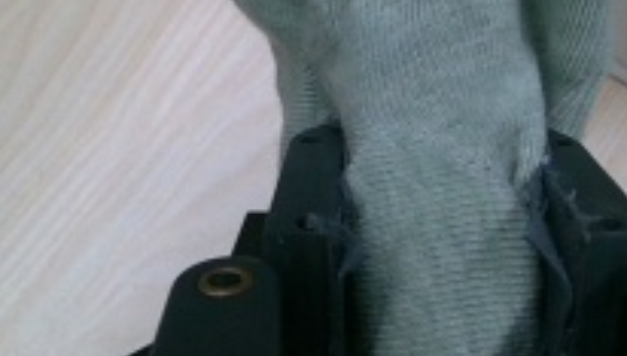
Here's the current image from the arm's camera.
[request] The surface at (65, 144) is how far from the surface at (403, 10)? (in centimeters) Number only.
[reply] 22.2
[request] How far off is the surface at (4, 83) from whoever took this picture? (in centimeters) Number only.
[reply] 29.5
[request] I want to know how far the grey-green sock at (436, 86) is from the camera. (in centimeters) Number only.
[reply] 9.3
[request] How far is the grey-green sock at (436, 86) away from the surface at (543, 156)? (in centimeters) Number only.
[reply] 1.9
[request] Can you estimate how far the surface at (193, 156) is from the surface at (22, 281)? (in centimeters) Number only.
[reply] 8.2
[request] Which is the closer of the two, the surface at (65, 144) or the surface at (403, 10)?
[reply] surface at (403, 10)
